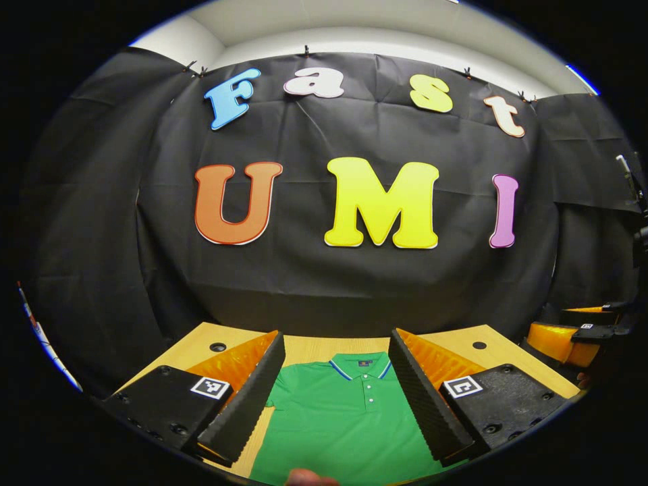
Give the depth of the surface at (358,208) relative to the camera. 23.1 inches
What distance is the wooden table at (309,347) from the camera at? 21.8 inches
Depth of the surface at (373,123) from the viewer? 22.4 inches
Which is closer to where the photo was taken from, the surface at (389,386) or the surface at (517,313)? the surface at (389,386)
